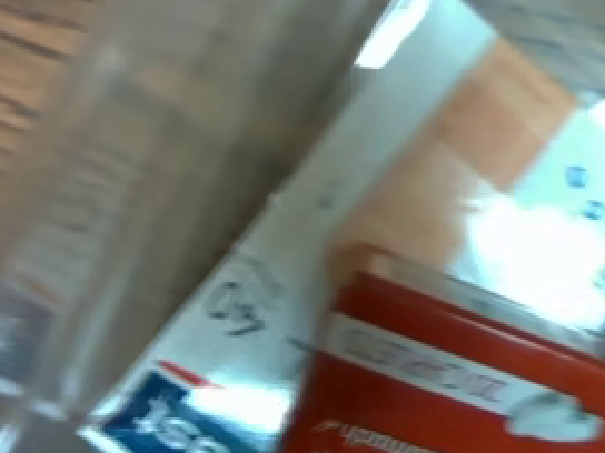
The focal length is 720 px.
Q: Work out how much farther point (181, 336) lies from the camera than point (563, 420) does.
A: 4.9 cm.
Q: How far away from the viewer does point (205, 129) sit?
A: 17.4 cm.
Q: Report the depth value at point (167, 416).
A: 14.1 cm.
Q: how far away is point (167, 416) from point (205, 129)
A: 6.7 cm.
